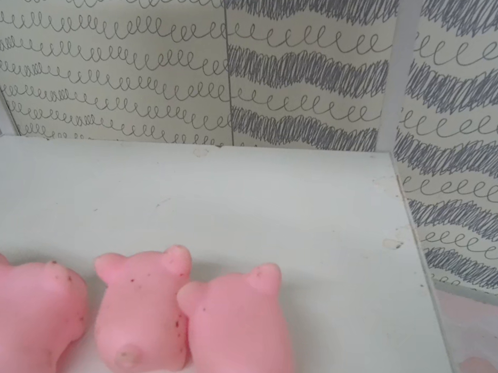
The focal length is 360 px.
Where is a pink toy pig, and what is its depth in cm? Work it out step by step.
Pixel: (239, 337)
Edge pixels: (192, 355), (288, 331)
Apparent size = √((288 − 192)² + (355 − 331)²) = 99 px
Actual size ≈ 2.9 cm
Distance = focal length × actual size / apparent size = 360 × 2.9 / 99 = 10.5 cm
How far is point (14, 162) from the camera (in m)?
0.240
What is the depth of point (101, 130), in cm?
48.7
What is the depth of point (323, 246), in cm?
16.6
